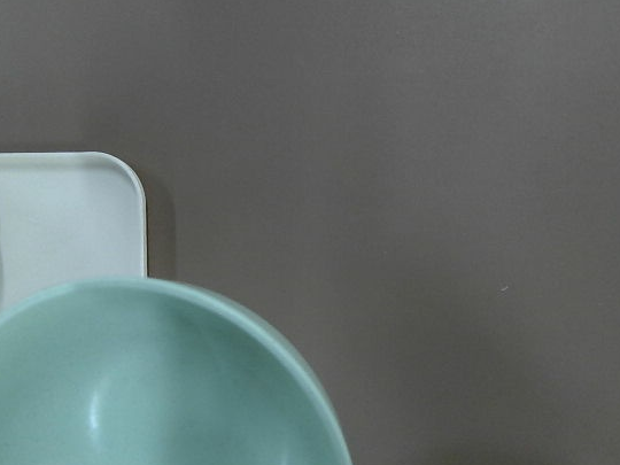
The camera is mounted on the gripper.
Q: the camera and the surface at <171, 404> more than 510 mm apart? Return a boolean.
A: false
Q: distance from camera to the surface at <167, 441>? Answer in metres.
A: 0.21 m
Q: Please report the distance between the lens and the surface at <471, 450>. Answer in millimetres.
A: 343 mm
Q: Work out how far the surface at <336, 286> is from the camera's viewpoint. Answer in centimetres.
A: 35 cm
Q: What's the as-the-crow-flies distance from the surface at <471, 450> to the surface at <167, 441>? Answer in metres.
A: 0.22 m
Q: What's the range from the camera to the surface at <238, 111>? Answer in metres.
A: 0.35 m
